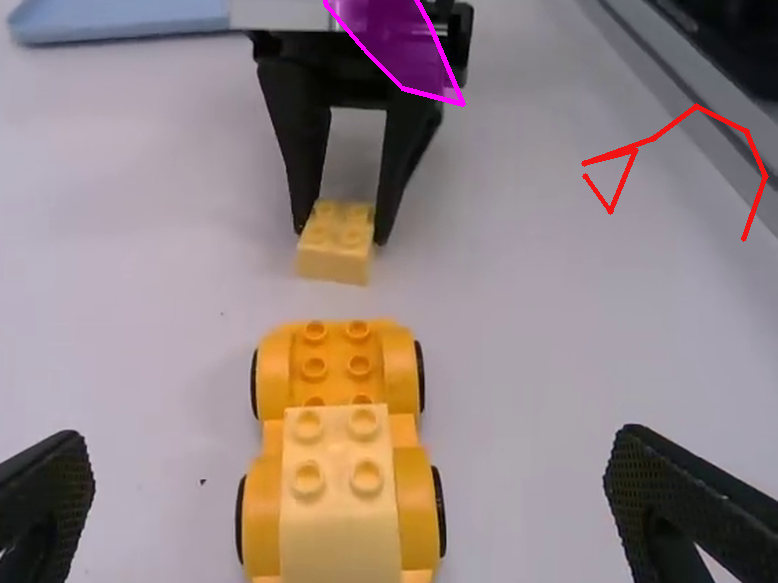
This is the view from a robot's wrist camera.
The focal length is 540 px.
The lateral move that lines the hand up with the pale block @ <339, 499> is 0.1 in left.
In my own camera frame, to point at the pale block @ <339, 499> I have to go down.
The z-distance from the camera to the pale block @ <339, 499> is 5.7 in.
